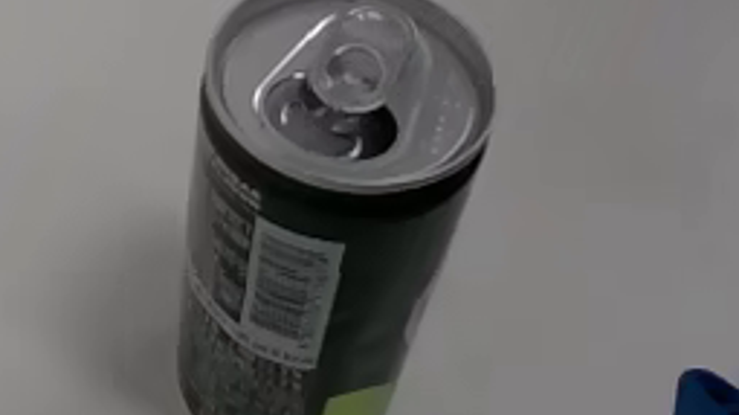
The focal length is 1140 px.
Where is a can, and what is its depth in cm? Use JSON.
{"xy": [328, 219], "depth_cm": 19.1}
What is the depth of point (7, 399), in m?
0.263
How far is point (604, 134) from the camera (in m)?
0.339
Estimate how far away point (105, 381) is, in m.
0.269
